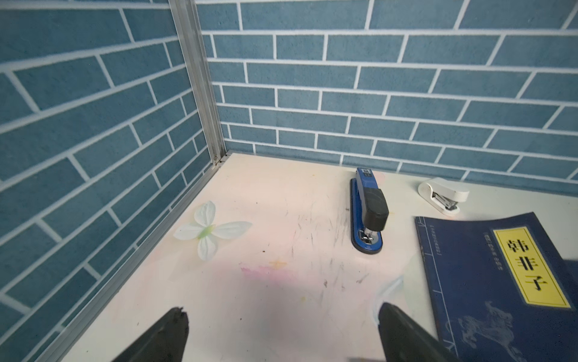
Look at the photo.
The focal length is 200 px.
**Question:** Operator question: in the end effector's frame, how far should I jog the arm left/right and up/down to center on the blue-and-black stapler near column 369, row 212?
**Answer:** Right 110 mm, down 48 mm

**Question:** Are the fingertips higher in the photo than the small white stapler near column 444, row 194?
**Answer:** No

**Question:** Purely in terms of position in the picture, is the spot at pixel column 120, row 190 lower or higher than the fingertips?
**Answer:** Higher

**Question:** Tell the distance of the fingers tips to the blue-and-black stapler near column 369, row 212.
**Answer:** Approx. 196 mm

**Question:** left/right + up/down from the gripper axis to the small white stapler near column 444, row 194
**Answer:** Right 253 mm, down 56 mm

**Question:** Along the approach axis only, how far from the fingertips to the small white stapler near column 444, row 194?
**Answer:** Approx. 219 mm

